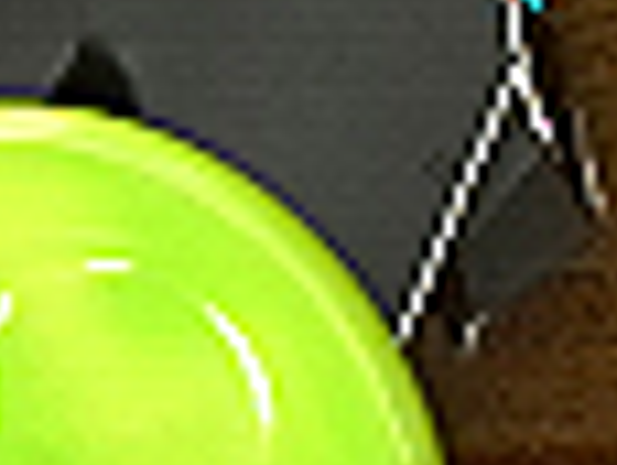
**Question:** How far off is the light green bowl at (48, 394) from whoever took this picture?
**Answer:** 167 millimeters

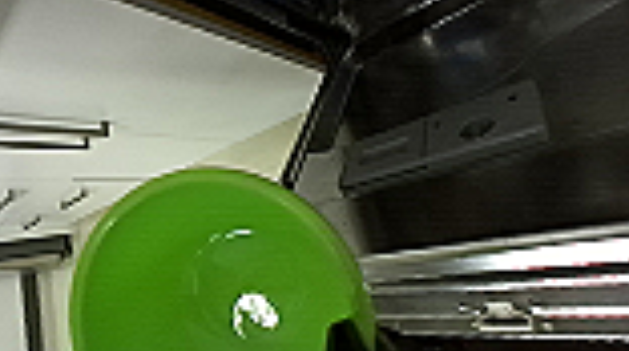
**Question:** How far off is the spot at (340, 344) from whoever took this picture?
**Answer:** 102 millimeters

